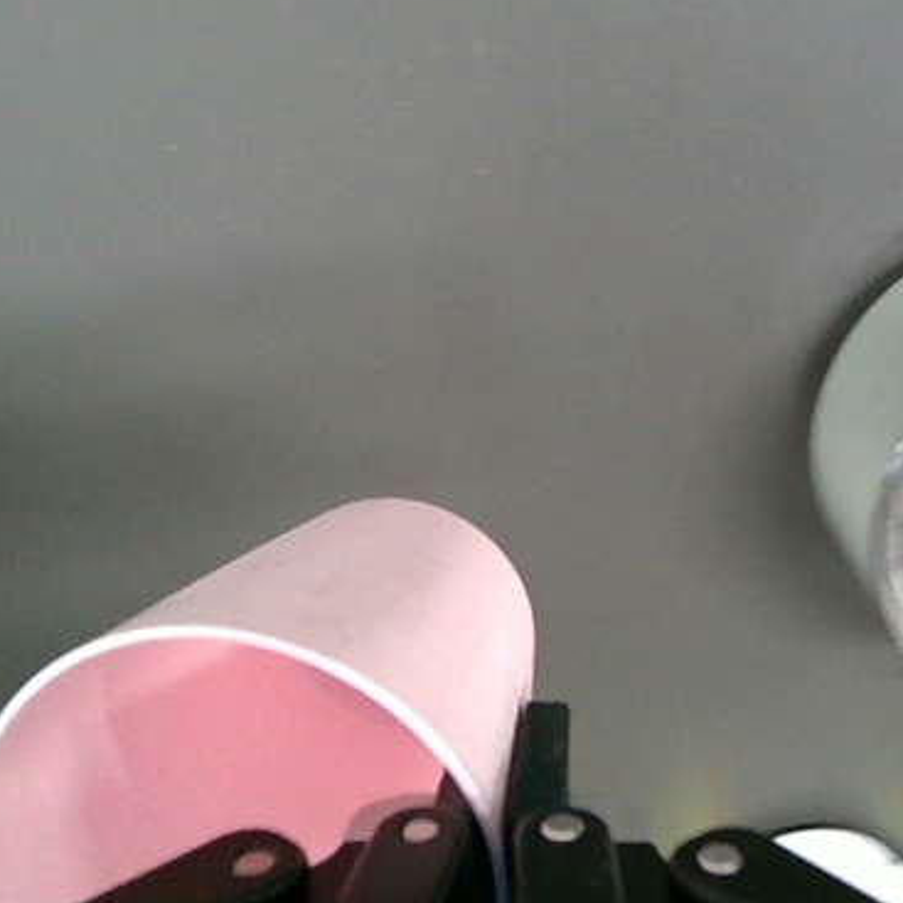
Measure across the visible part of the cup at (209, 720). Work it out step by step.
Actual size ≈ 7.4 cm
Endpoints: (22, 690), (505, 769)
Size in pixels = √((505 - 22)² + (769 - 690)²) = 489 px
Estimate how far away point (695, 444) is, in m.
0.589
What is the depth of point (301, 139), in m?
0.502
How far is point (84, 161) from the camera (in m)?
0.504
